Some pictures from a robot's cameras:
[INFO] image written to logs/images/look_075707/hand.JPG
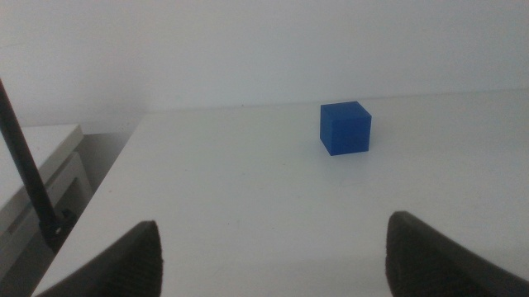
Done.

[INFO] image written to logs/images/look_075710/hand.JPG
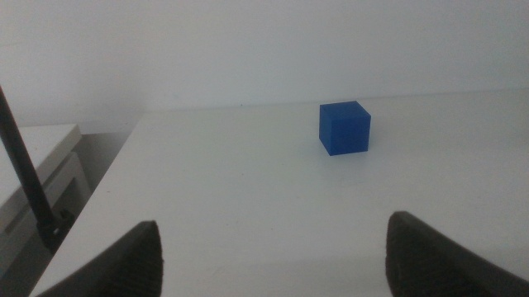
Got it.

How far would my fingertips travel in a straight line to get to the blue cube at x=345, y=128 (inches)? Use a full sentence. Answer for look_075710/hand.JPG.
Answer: The distance from the fingertips to the blue cube at x=345, y=128 is 14.3 in.
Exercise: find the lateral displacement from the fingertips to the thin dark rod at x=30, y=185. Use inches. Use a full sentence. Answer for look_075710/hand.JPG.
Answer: Relative to the jaws, the side-to-side position of the thin dark rod at x=30, y=185 is 11.3 in to the left.
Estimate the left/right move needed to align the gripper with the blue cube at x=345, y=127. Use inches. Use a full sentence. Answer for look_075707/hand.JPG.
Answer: The lateral offset of the blue cube at x=345, y=127 from the gripper fingertips is 3.8 in to the right.
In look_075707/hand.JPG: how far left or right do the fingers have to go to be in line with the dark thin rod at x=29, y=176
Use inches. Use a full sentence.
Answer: Measured left/right from the fingertips, the dark thin rod at x=29, y=176 sits 11.2 in to the left.
